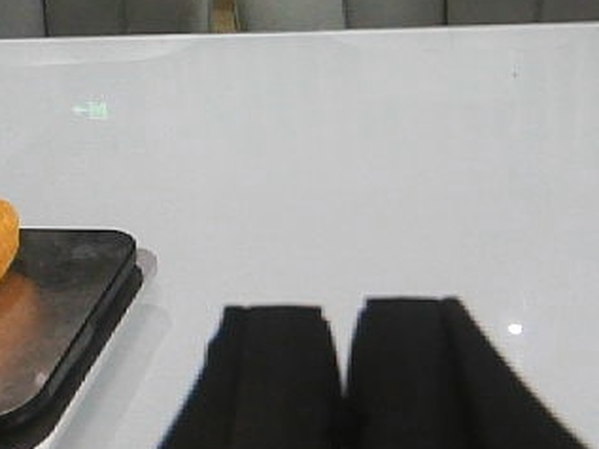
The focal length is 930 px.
<question>Is the point at (291, 327) nearer the camera than the point at (550, 253) is?</question>
<answer>yes</answer>
<question>the point at (305, 121) vs the point at (439, 397), which is further away</question>
<answer>the point at (305, 121)</answer>
<question>Distance from the point at (23, 138) to the point at (550, 253) (cm)?</question>
<answer>~40.7 centimeters</answer>
